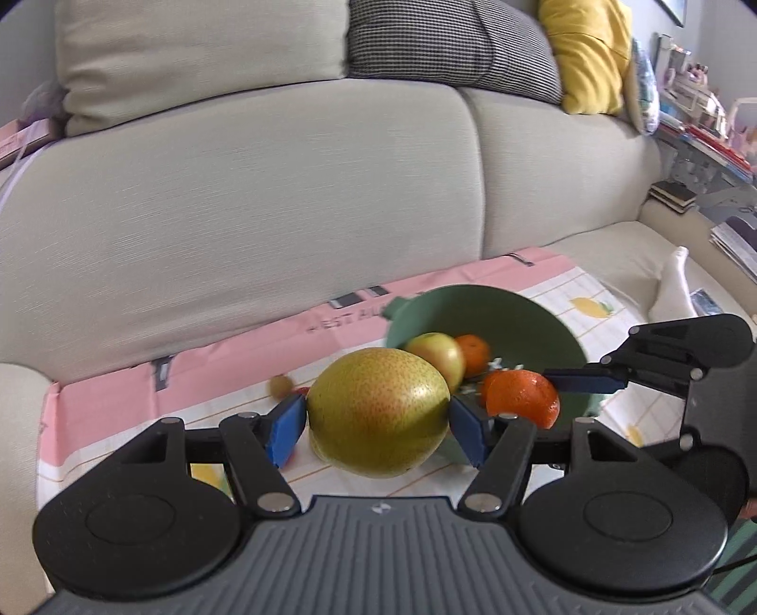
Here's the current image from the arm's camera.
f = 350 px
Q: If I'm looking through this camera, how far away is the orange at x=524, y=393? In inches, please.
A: Looks like 7.1 inches.
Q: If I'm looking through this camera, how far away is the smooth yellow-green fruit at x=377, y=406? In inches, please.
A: Looks like 4.9 inches.
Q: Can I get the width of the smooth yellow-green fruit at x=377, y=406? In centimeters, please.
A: The smooth yellow-green fruit at x=377, y=406: about 5.5 centimeters.
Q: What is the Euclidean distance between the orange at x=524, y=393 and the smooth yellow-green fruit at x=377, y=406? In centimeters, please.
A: 9.8 centimeters or so.
